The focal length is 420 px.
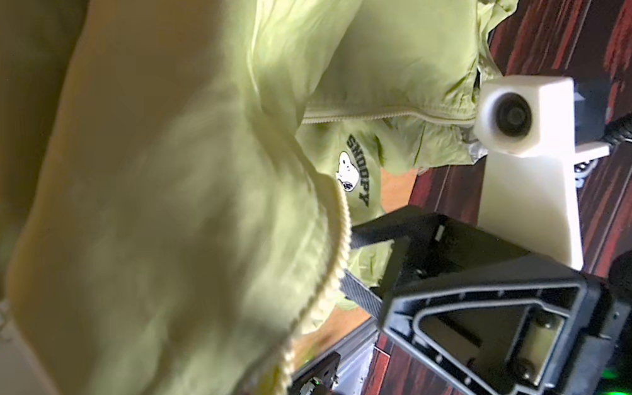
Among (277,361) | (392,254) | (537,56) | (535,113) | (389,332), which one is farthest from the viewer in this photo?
(537,56)

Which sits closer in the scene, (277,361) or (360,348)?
(277,361)

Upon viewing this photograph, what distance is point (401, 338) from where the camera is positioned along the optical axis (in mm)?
174

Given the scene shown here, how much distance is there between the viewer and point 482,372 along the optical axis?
195mm

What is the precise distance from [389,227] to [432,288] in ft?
0.187

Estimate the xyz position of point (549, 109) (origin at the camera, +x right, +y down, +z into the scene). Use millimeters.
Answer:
(97, -36, 204)

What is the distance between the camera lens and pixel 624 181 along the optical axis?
0.688 metres

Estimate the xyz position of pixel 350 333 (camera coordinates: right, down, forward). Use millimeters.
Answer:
(46, 199, 701)

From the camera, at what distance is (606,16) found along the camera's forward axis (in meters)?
0.688

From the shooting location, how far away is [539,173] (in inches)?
8.67

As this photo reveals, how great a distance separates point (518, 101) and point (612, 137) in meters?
0.053

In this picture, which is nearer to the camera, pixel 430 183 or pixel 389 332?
pixel 389 332

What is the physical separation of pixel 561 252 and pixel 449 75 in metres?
0.240

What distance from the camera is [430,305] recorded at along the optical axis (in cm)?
17.6

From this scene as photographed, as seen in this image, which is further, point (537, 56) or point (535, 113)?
point (537, 56)

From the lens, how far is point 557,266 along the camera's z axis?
196 mm

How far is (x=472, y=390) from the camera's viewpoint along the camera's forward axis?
19.3cm

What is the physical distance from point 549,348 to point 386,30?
0.797 feet

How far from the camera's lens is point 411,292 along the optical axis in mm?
173

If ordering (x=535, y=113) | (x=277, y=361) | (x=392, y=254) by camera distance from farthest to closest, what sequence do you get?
1. (x=392, y=254)
2. (x=535, y=113)
3. (x=277, y=361)

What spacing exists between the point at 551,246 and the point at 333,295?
6.29 inches

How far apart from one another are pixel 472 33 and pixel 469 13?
1.08 inches

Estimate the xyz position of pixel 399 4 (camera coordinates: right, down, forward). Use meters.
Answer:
(0.060, -0.139, 0.338)
